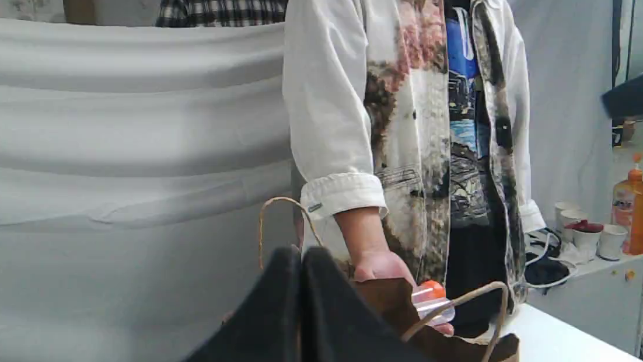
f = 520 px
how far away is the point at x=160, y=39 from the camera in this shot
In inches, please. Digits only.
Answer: 39
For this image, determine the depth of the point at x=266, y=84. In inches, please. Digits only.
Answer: 45
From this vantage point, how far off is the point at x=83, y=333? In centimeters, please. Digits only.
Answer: 104
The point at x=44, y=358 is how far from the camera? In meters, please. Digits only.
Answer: 1.01
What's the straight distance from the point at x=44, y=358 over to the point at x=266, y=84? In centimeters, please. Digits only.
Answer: 71
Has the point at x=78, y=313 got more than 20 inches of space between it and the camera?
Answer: Yes.
